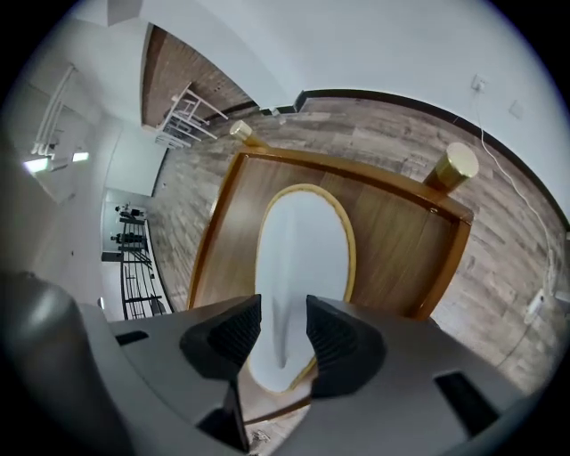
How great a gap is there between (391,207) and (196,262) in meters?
0.303

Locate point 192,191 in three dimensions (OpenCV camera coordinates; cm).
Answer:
(-138.5, -60.7, 178.3)

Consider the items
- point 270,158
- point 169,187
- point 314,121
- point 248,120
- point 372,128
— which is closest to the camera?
point 270,158

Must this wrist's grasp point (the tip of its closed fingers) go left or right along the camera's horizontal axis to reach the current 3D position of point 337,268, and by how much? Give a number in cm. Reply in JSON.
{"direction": "right", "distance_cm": 5.2}

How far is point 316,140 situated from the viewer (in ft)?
2.809

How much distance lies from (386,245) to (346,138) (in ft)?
3.183

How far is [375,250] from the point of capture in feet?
0.328

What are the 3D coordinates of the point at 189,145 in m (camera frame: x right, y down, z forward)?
(-2.001, -1.825, 2.219)

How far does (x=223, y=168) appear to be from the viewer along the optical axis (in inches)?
54.93

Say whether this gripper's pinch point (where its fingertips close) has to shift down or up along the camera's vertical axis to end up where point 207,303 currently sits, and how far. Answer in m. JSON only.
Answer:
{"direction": "down", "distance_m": 0.084}

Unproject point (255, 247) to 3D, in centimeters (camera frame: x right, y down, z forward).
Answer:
(-3.7, 2.0, 17.2)

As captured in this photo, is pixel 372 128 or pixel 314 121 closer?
pixel 372 128

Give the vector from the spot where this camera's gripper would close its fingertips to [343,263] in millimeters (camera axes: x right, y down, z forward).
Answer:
(54, -28, -6)

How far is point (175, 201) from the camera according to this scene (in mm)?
2187

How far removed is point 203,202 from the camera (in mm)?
1550

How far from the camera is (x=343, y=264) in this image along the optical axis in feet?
0.331

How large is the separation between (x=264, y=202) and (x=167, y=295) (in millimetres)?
3592

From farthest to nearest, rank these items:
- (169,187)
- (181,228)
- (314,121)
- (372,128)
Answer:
(169,187) > (181,228) > (314,121) > (372,128)

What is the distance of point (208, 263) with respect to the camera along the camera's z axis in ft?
0.737

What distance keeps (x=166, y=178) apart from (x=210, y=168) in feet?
9.082

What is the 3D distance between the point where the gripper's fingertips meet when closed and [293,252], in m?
0.039

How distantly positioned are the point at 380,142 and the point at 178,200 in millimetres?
2949

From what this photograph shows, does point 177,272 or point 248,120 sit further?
point 177,272

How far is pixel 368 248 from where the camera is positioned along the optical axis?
103mm

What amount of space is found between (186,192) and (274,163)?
244.9 centimetres

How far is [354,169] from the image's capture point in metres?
0.105
